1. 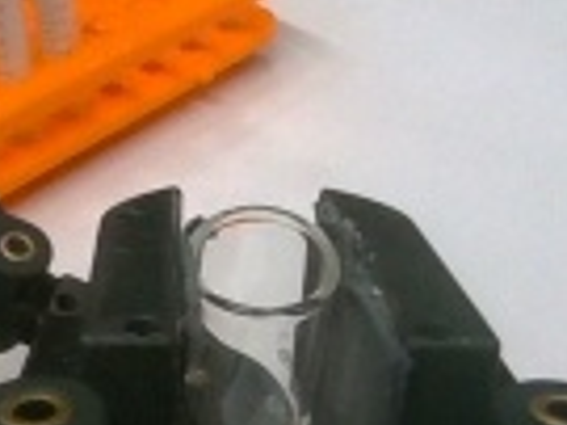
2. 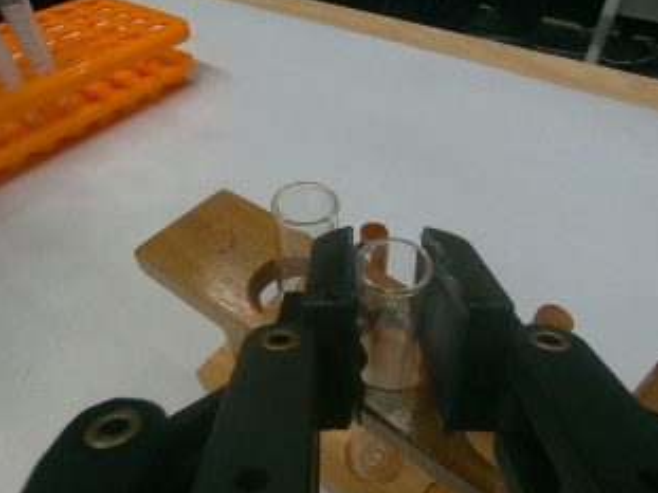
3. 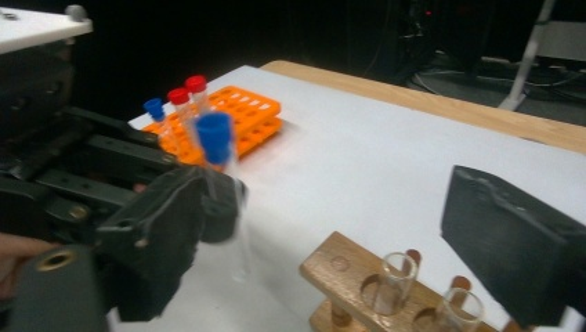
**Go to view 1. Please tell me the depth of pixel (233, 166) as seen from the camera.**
35.7 cm

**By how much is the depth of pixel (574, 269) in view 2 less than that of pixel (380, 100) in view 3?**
29.5 cm

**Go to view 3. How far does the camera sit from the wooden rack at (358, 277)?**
16.5 cm

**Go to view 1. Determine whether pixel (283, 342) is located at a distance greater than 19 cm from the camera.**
nope

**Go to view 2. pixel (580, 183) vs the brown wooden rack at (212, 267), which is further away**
pixel (580, 183)

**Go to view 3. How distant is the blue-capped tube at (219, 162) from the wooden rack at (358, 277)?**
9.9 cm

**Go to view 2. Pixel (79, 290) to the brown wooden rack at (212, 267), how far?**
14.5 cm

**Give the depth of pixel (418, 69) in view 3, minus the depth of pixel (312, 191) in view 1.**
158.6 cm

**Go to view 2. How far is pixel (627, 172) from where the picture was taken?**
27.6 cm

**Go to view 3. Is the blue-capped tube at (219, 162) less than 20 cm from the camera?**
yep

